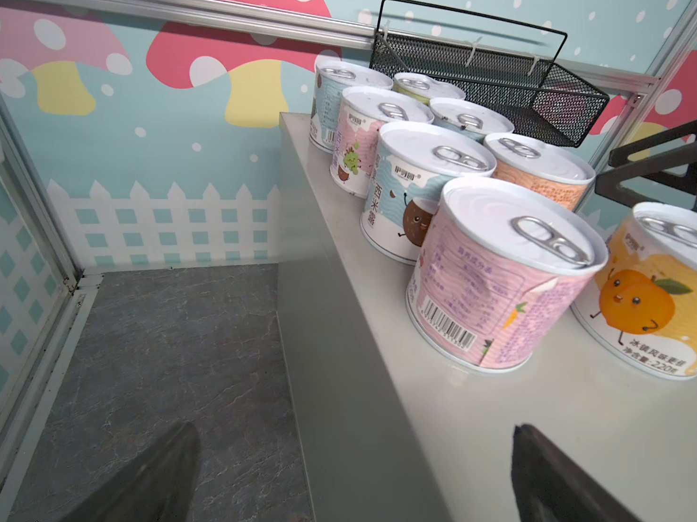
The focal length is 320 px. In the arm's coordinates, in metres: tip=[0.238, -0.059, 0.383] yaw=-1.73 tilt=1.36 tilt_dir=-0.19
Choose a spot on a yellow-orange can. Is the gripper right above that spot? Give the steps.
Yellow-orange can: pixel (692, 285)
Spot straight below the gripper: (338, 482)
Error right in the image ≈ 0.154 m
Error up in the image ≈ 0.064 m
Image right, in the arm's axes = (cos(yaw), sin(yaw)) = (cos(-1.73), sin(-1.73)) = (-0.159, -0.987)
Image up, in the arm's axes = (-sin(yaw), cos(yaw)) = (0.987, -0.159)
Move = error right × image right + error up × image up = 0.154 × (-0.159, -0.987) + 0.064 × (0.987, -0.159) = (0.039, -0.162) m
Goal = tip + move = (0.238, -0.059) + (0.039, -0.162) = (0.277, -0.221) m
Distance to move = √(0.039² + (-0.162)²) = 0.167 m
Lined up (within 0.02 m)? 0.167 ≥ 0.02, so no
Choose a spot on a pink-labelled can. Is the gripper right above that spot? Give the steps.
Pink-labelled can: pixel (509, 259)
Spot straight below the gripper: (338, 482)
Error right in the image ≈ 0.055 m
Error up in the image ≈ 0.052 m
Image right, in the arm's axes = (cos(yaw), sin(yaw)) = (cos(-1.73), sin(-1.73)) = (-0.159, -0.987)
Image up, in the arm's axes = (-sin(yaw), cos(yaw)) = (0.987, -0.159)
Move = error right × image right + error up × image up = 0.055 × (-0.159, -0.987) + 0.052 × (0.987, -0.159) = (0.043, -0.063) m
Goal = tip + move = (0.238, -0.059) + (0.043, -0.063) = (0.281, -0.122) m
Distance to move = √(0.043² + (-0.063)²) = 0.076 m
Lined up (within 0.02 m)? 0.076 ≥ 0.02, so no
